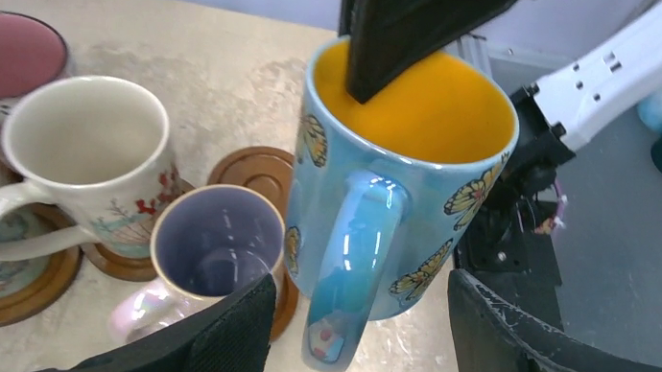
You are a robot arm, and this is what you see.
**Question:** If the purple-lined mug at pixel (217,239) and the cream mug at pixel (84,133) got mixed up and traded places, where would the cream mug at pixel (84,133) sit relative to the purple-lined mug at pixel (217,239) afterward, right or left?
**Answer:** right

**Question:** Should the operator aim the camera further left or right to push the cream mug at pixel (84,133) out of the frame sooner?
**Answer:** right

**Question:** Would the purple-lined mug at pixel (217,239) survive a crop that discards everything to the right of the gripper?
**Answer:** yes

